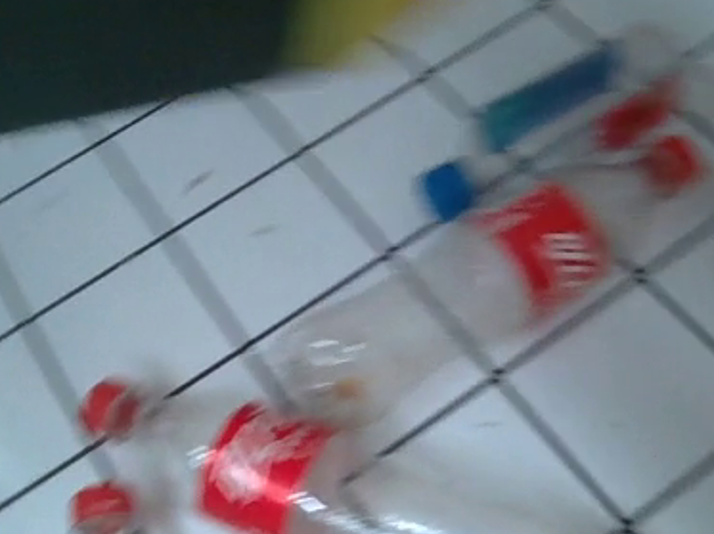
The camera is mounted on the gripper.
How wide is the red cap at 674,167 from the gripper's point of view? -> 2.9 centimeters.
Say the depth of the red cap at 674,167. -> 39.5 centimeters.
